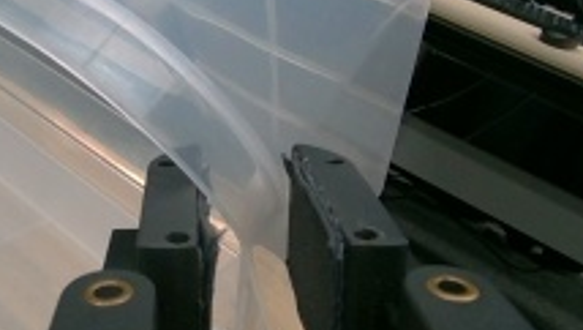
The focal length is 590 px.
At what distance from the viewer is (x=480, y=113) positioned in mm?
1837

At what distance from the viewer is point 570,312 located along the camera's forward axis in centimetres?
184.2

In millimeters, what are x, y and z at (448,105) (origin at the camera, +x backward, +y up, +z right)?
(-1857, 180, 457)

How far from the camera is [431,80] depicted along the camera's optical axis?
1.81 metres

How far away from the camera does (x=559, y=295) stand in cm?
189.5

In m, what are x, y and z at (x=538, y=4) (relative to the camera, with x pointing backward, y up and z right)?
(-1.533, 0.391, 0.588)

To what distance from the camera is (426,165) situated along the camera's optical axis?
1706 millimetres

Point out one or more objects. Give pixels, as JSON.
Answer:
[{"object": "tilted lid", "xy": [99, 1]}]

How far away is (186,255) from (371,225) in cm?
2.6

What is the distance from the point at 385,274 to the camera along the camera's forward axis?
0.08m

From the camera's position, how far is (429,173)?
1711 millimetres

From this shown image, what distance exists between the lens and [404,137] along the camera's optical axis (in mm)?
1700
